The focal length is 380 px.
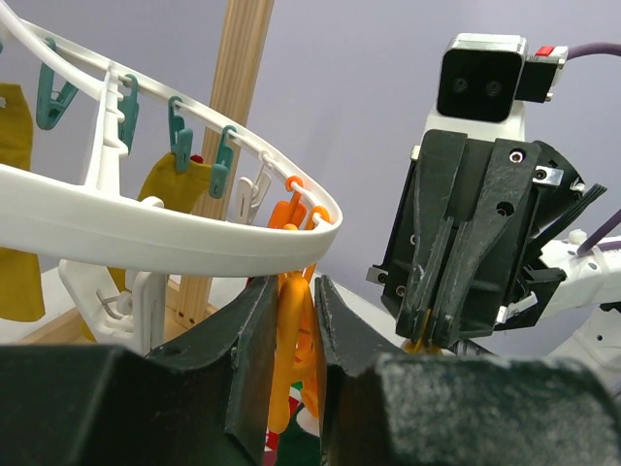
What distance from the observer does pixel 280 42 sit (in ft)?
2.59

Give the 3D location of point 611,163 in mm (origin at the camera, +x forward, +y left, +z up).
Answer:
(665, -535, 130)

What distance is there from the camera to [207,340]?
0.262 feet

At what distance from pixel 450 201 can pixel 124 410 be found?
18.5 cm

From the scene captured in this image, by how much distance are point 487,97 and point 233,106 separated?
300mm

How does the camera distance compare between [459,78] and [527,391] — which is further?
[459,78]

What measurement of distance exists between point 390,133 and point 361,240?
0.25m

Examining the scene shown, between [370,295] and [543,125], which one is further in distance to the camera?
[370,295]

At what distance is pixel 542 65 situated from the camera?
200 mm

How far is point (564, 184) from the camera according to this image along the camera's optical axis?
0.26m

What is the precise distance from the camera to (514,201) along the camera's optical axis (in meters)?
0.18

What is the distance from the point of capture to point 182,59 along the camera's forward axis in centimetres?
73.2

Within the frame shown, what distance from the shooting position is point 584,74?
633 mm

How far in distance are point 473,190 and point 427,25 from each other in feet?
2.01

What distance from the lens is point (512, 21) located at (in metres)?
0.63

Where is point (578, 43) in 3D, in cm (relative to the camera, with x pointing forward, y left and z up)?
(60.6, -43.4, 31.2)

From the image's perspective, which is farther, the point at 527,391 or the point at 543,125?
the point at 543,125
